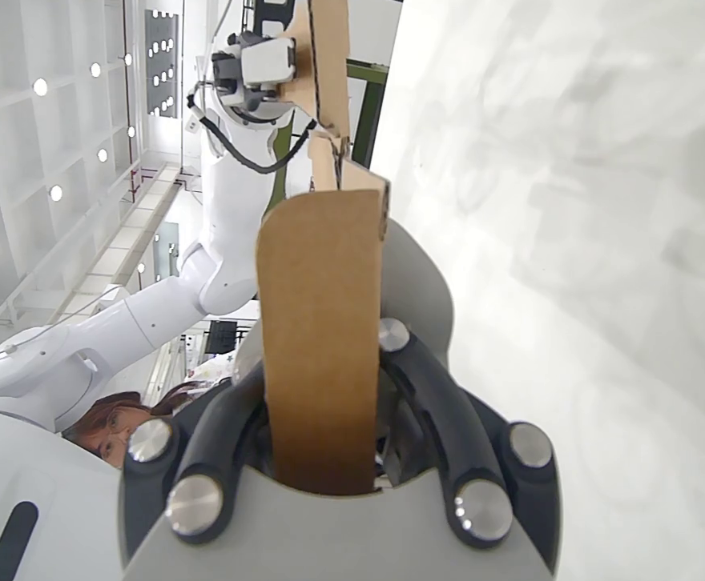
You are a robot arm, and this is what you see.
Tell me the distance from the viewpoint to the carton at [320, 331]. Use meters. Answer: Around 0.08 meters.
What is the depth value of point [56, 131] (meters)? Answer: I'd say 4.89 meters.
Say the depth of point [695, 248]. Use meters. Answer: Maybe 0.17 meters.
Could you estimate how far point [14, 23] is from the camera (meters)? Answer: 3.78 meters, roughly.
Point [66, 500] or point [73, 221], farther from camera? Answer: The farther one is point [73, 221].
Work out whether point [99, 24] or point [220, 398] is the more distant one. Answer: point [99, 24]
